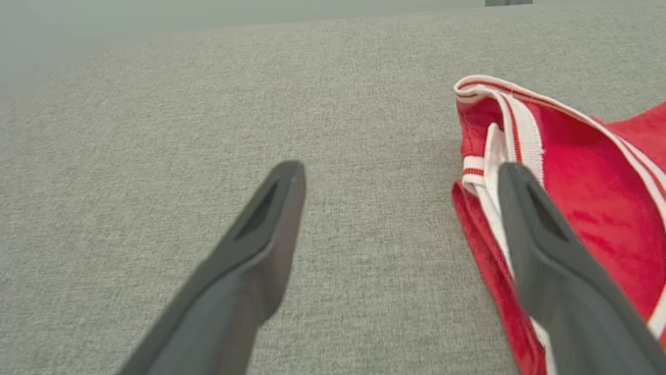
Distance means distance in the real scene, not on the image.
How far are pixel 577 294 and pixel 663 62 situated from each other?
0.301 m

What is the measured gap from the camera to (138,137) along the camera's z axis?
1.017 feet

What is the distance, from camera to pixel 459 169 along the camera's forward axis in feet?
0.796

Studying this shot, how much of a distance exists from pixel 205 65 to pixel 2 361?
242mm

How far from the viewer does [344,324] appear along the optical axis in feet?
0.636

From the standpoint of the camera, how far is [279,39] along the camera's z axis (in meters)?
0.406

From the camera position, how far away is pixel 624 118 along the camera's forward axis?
25.1 centimetres

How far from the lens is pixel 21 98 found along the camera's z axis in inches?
15.59

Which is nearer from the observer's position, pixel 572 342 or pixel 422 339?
pixel 572 342

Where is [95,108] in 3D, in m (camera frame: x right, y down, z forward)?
(-0.166, -0.057, 0.351)

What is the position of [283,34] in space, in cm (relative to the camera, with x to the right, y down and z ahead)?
(-4.2, -13.4, 41.3)

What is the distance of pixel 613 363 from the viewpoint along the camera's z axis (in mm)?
63

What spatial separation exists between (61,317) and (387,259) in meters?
0.141

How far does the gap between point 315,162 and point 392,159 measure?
0.042 meters

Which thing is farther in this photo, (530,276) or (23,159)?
(23,159)

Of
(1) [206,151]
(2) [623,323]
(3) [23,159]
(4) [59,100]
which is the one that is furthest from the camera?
(4) [59,100]

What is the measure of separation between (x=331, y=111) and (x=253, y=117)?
5.0 cm

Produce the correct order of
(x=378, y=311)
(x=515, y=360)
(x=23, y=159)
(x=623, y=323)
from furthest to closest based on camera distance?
(x=23, y=159), (x=378, y=311), (x=515, y=360), (x=623, y=323)

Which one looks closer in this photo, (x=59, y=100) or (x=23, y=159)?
(x=23, y=159)

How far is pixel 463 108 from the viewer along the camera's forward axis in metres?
0.231

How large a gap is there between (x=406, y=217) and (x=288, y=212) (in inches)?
5.49

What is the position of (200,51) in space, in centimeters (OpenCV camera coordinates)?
(-10.9, -11.5, 40.7)

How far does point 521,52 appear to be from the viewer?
32.3 cm
